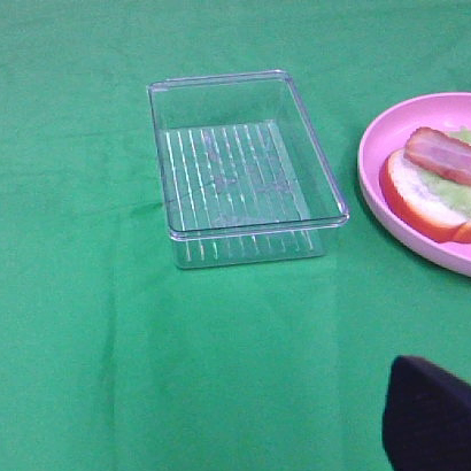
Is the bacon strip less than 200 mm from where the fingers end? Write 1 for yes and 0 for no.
0
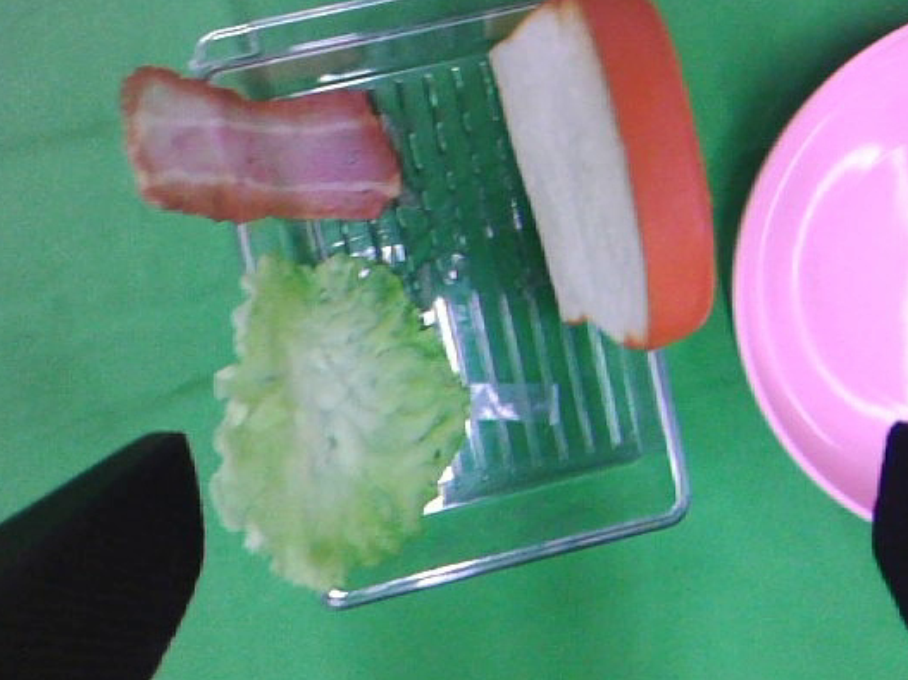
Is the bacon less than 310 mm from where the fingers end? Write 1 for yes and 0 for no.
1
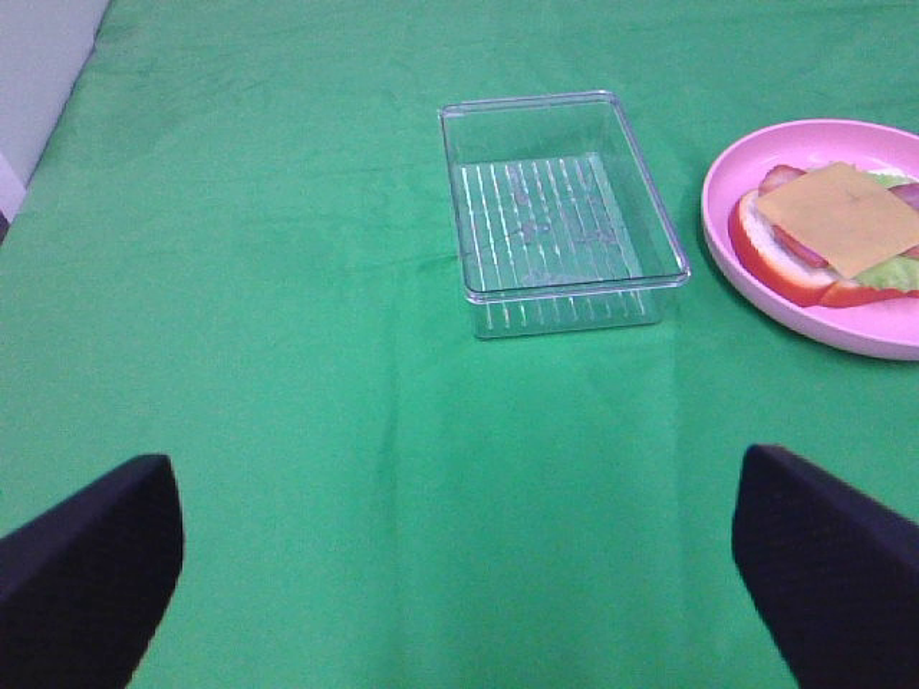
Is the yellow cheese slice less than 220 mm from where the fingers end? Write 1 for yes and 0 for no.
0
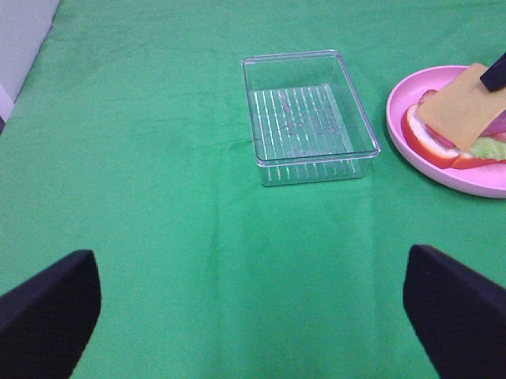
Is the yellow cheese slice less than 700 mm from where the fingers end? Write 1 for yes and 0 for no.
1
